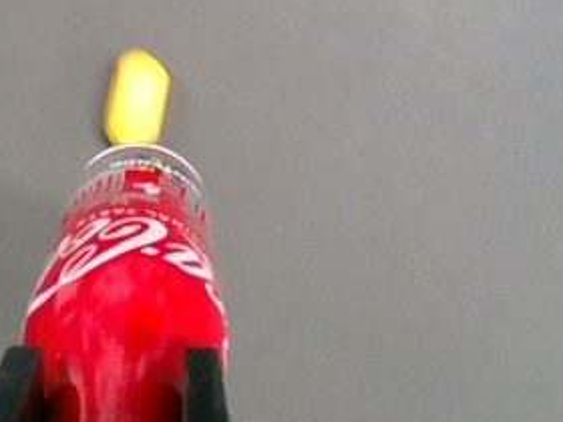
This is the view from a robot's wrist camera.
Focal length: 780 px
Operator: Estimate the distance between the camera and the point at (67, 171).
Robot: 25.9 in
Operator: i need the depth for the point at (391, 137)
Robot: 27.6 in
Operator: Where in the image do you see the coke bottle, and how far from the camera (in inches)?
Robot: (123, 328), 6.0 in
